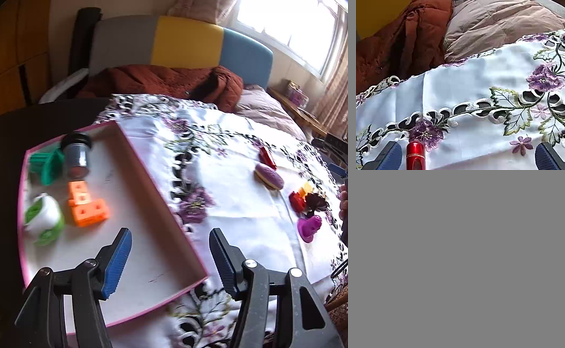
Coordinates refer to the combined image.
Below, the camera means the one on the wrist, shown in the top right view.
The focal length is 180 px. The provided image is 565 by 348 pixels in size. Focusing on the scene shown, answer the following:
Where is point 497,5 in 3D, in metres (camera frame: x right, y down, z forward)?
(0.107, -0.234, 0.486)

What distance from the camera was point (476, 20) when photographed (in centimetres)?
50.1

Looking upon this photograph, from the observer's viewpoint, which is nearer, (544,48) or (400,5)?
(544,48)

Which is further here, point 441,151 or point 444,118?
point 444,118

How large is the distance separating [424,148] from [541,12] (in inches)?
18.05

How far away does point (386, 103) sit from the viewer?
346mm

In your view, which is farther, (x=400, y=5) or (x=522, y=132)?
(x=400, y=5)

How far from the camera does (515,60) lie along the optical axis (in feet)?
1.08

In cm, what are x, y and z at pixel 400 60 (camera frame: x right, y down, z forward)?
(-19.5, -7.9, 55.8)

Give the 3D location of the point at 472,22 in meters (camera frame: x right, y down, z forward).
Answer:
(0.033, -0.184, 0.508)

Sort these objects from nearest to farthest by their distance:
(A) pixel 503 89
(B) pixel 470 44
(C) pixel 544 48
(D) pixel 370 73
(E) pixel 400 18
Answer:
1. (A) pixel 503 89
2. (C) pixel 544 48
3. (B) pixel 470 44
4. (D) pixel 370 73
5. (E) pixel 400 18

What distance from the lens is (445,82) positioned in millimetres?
341

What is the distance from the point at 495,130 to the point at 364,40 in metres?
0.72

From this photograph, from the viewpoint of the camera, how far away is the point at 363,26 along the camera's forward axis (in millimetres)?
762

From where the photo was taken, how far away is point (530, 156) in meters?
0.20

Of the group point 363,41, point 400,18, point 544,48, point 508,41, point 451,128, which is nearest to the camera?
point 451,128

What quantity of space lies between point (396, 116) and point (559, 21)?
18.52 inches

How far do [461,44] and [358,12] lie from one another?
61.3 centimetres

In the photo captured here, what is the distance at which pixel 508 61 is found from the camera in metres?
0.33

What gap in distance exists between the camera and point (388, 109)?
1.081 feet

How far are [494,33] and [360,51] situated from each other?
566 millimetres

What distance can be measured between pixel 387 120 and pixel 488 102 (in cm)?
18.5

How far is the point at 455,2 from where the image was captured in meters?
0.74
